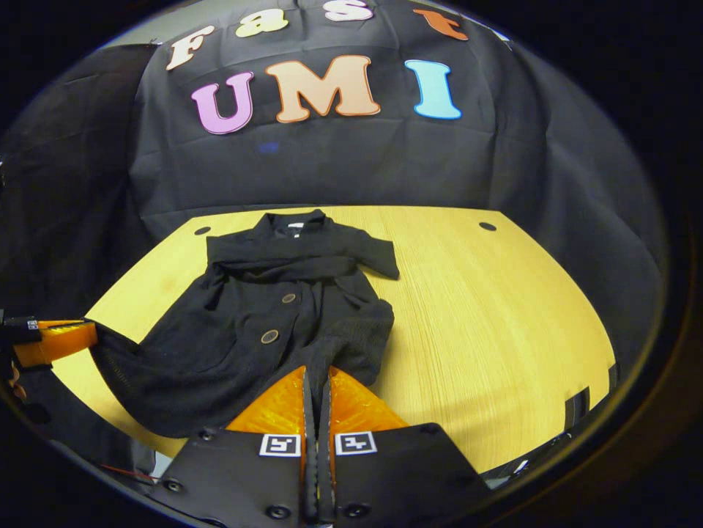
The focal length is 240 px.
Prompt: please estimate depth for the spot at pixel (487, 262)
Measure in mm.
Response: The camera is 467 mm from the spot at pixel (487, 262).

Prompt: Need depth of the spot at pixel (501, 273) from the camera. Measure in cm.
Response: Somewhere near 43.1 cm.

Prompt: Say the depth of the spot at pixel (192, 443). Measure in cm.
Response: It's roughly 4.5 cm from the lens.

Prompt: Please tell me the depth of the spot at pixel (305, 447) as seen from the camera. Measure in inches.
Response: 2.4 in from the camera.

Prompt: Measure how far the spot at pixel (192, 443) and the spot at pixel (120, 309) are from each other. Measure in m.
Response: About 0.458 m apart.

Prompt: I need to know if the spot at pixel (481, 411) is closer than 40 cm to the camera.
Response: yes

